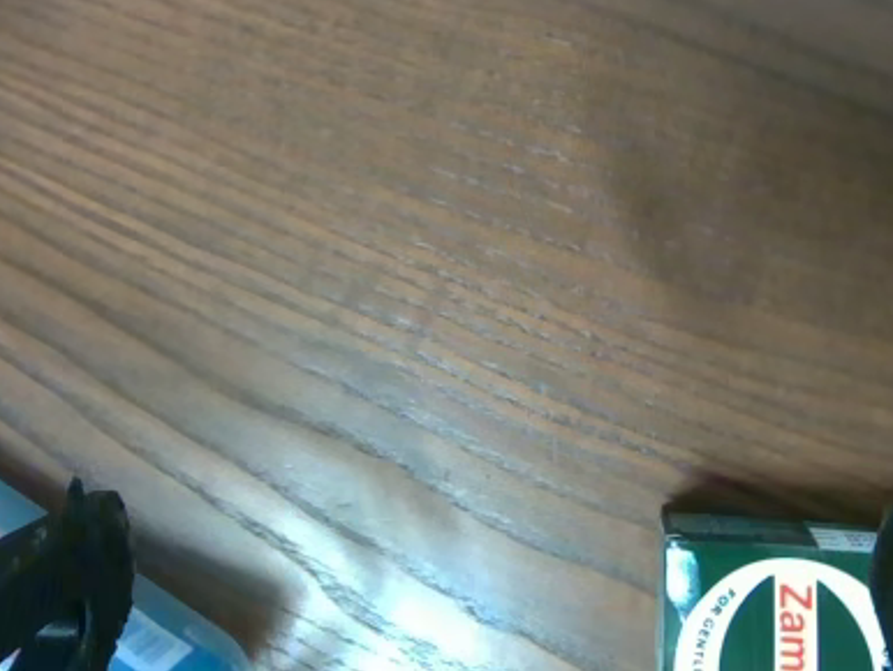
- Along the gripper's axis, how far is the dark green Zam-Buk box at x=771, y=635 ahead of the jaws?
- The forward distance from the fingertips along the approach axis to the dark green Zam-Buk box at x=771, y=635 is 5.8 cm.
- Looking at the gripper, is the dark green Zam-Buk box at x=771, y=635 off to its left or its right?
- The side of the gripper that the dark green Zam-Buk box at x=771, y=635 is on is the right.
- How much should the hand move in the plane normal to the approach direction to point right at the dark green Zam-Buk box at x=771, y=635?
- To center the dark green Zam-Buk box at x=771, y=635 on the tool axis, the gripper moves 6.5 cm right and 8.1 cm down.
